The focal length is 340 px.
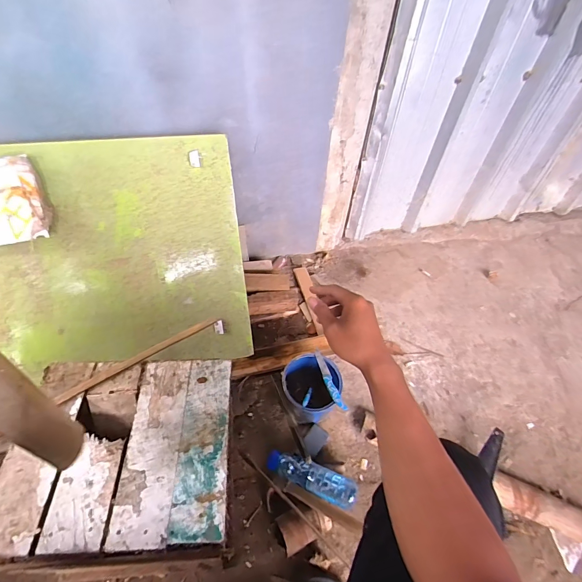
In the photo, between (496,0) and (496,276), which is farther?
(496,276)

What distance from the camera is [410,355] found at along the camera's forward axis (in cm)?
115.5

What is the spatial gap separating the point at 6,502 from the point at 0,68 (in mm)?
879

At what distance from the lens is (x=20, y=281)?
2.715ft

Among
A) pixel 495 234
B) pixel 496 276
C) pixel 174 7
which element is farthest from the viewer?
pixel 495 234

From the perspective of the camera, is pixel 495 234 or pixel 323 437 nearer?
pixel 323 437

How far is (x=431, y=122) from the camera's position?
1.132m

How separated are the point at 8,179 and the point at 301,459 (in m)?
0.915

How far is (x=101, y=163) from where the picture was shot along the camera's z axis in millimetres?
836

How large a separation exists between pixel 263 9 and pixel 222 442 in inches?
35.64

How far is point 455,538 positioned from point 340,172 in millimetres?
1035

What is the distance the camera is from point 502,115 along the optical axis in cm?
117.7

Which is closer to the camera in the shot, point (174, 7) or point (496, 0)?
point (174, 7)

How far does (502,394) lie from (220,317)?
3.046 ft

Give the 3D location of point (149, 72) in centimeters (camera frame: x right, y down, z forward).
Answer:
(-32.8, -50.8, 80.0)

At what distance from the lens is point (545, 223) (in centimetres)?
181.6

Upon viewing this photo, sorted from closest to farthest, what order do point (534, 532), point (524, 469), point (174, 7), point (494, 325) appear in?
point (174, 7)
point (534, 532)
point (524, 469)
point (494, 325)

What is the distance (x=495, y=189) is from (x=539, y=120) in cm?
30.8

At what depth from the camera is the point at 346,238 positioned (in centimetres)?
145.1

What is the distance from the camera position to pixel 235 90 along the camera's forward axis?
0.879m

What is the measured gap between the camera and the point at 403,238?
1.543 metres

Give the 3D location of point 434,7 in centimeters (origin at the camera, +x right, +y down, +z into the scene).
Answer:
(37.0, -73.0, 88.6)

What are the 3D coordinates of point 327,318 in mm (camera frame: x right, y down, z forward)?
(51, 38, 473)
